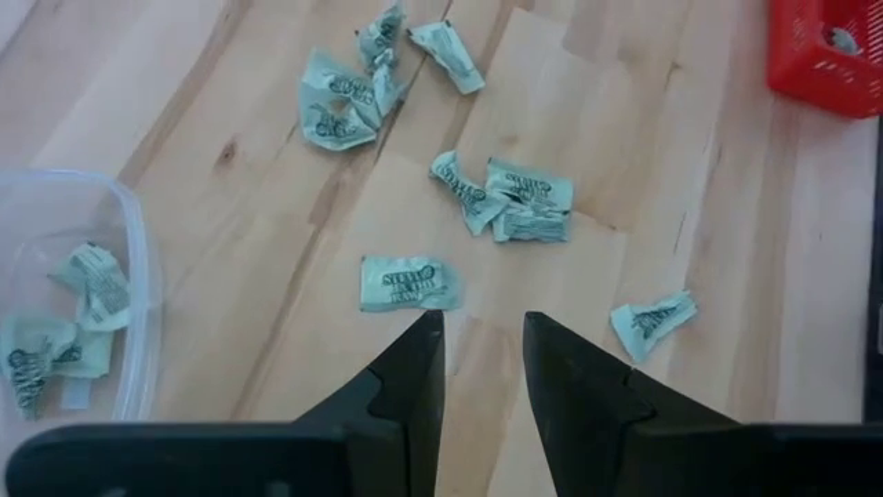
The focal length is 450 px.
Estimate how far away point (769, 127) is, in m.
0.349
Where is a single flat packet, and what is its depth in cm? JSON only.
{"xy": [407, 282], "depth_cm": 26.4}
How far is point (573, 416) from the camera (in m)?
0.075
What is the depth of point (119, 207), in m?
0.251
